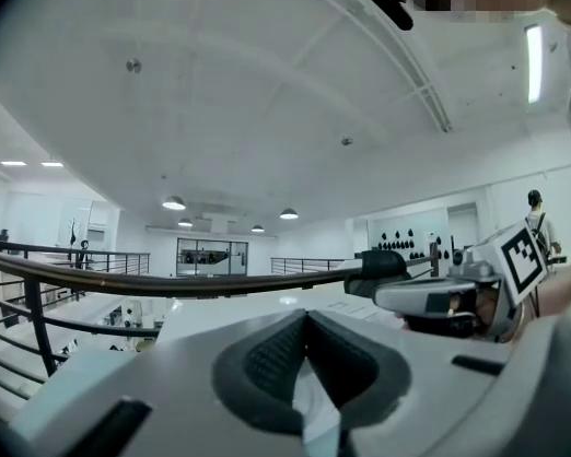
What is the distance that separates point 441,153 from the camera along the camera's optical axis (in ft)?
7.845

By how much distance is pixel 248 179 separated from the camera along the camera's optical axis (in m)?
5.349

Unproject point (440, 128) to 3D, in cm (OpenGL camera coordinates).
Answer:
(310.2, 210.6, -218.7)

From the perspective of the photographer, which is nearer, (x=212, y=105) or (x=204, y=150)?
(x=212, y=105)

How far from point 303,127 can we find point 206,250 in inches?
235.01

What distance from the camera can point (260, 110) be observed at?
2806 millimetres

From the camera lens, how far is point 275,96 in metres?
2.476

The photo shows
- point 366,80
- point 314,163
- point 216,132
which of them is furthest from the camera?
point 314,163

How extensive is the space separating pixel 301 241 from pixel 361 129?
4802 mm

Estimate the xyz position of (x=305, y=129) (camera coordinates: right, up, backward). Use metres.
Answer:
(0.394, 2.166, -3.259)

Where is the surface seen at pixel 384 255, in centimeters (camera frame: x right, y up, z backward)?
(63.5, -17.7, -94.1)

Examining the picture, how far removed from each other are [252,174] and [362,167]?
3.302 meters

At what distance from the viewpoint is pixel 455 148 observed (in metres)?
2.115

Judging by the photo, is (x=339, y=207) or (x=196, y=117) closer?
(x=196, y=117)

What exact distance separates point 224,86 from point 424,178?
430.0 centimetres

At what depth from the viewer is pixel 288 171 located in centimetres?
483.9

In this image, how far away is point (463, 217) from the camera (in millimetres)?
4398

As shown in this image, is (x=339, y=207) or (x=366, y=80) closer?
(x=366, y=80)

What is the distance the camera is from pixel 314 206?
19.059 feet

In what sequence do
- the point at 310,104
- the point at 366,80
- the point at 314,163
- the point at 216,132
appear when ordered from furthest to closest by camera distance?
1. the point at 314,163
2. the point at 216,132
3. the point at 310,104
4. the point at 366,80

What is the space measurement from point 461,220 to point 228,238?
9.780 meters

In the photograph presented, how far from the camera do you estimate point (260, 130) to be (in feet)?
10.936

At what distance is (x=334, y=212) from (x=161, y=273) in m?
7.372
